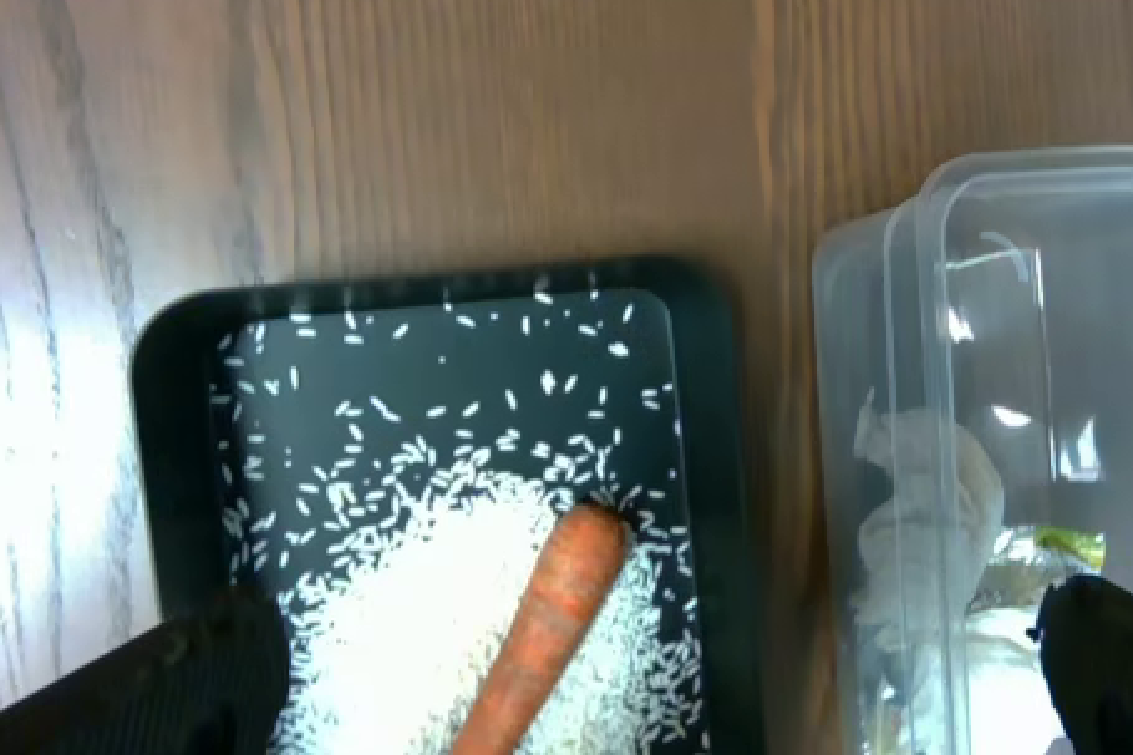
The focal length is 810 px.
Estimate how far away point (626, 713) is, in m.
0.317
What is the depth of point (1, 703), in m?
0.263
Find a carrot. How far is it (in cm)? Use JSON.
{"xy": [549, 661], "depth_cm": 28.6}
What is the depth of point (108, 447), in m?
0.268
